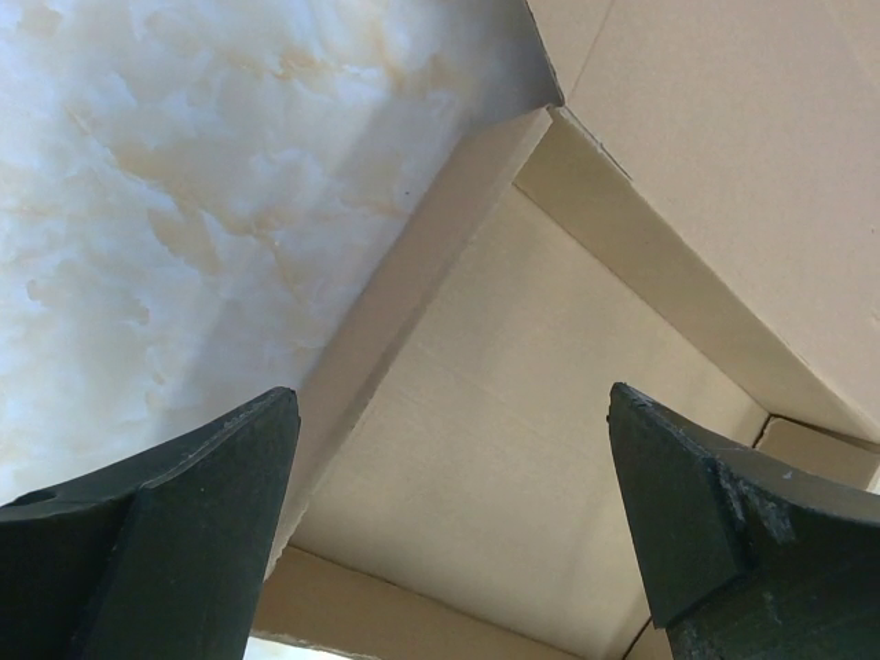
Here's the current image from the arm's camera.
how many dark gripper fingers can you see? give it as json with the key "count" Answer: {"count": 2}
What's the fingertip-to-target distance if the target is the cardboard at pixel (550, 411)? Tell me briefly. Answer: Around 12.2 cm, I'd say.
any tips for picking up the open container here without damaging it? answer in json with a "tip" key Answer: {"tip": "grip one of the upright side walls gently and don't squeeze hard, since cardboard can bend or crease"}
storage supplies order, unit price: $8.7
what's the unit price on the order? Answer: the unit price is $8.7.
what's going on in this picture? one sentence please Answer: an open, empty cardboard box sits on a pale marbled surface, with dark gripper fingers reaching in from the bottom corners.
